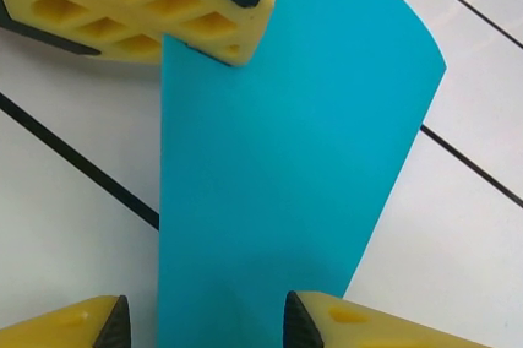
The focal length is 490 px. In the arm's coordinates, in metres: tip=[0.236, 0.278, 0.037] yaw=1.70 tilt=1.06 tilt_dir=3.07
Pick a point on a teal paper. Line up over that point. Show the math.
Teal paper: at (238, 159)
Going straight down, the gripper lands at: (177, 339)
Error right in the image ≈ 0.013 m
Error up in the image ≈ 0.043 m
Image right, in the arm's axes = (cos(yaw), sin(yaw)) = (cos(1.70), sin(1.70)) = (-0.129, 0.992)
Image up, in the arm's axes = (-sin(yaw), cos(yaw)) = (-0.992, -0.129)
Move = error right × image right + error up × image up = 0.013 × (-0.129, 0.992) + 0.043 × (-0.992, -0.129) = (-0.044, 0.007) m
Goal = tip + move = (0.236, 0.278) + (-0.044, 0.007) = (0.192, 0.285) m
Distance to move = √((-0.044)² + 0.007²) = 0.045 m
Lined up to begin with (within 0.02 m)? 0.045 ≥ 0.02, so no
